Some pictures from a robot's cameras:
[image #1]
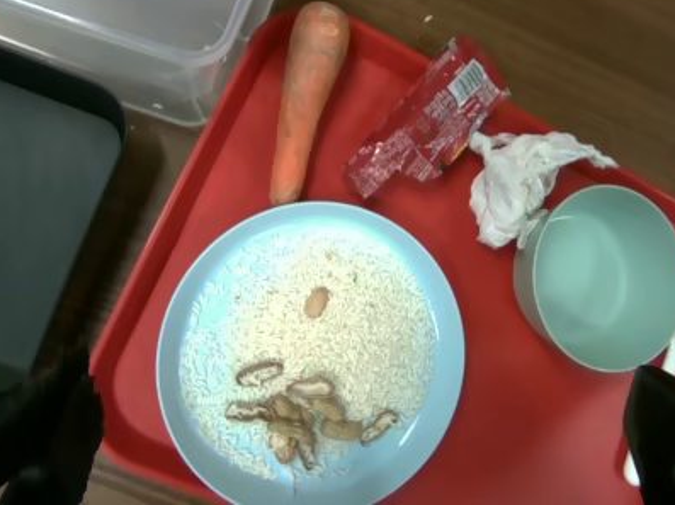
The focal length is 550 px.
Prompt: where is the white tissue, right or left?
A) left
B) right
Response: B)

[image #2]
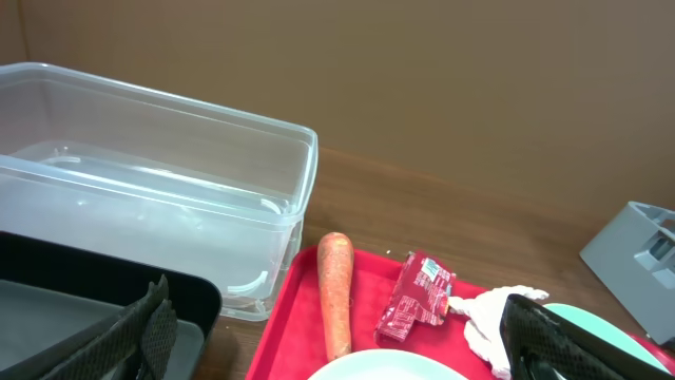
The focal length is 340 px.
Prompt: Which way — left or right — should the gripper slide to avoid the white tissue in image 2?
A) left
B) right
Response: A)

